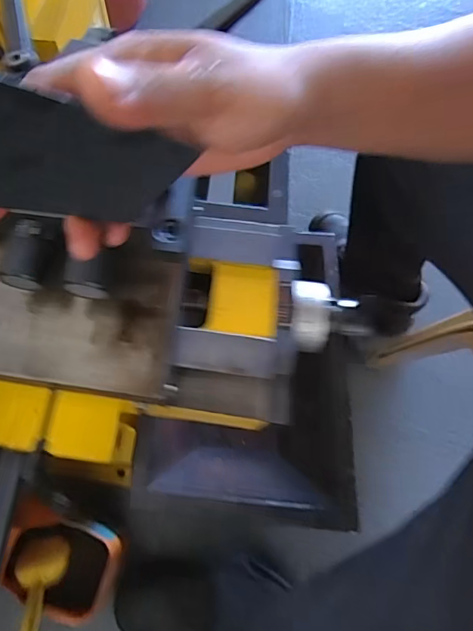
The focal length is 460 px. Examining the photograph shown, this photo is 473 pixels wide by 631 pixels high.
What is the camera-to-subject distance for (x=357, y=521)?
31.18 inches

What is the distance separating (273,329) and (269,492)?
535 mm

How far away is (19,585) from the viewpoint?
70.0cm

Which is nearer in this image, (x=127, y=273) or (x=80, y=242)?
(x=80, y=242)

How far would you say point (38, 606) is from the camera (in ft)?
2.21

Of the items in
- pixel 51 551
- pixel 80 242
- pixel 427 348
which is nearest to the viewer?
pixel 80 242

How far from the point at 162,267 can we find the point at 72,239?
0.11m

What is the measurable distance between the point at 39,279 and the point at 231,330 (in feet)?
0.45

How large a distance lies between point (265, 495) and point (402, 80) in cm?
68.4

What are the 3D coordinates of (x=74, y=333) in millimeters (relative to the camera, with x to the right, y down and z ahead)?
(-108, 11, 302)

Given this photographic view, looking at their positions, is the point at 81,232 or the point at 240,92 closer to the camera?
the point at 240,92

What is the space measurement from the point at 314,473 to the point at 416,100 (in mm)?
672

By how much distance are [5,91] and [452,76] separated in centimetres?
25.3

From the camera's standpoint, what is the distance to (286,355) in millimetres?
337

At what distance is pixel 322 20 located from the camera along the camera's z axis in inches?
50.48

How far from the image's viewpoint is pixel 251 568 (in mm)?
734

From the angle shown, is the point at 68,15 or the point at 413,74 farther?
the point at 68,15

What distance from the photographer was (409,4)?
130.5 centimetres

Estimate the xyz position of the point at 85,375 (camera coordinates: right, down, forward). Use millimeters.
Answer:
(-97, 36, 296)

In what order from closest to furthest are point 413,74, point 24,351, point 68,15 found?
point 413,74, point 24,351, point 68,15

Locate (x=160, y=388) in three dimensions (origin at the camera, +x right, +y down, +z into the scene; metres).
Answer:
(-0.050, 0.043, 0.303)

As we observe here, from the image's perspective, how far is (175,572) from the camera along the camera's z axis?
853 millimetres

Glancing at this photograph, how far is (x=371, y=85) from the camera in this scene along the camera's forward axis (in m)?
0.24
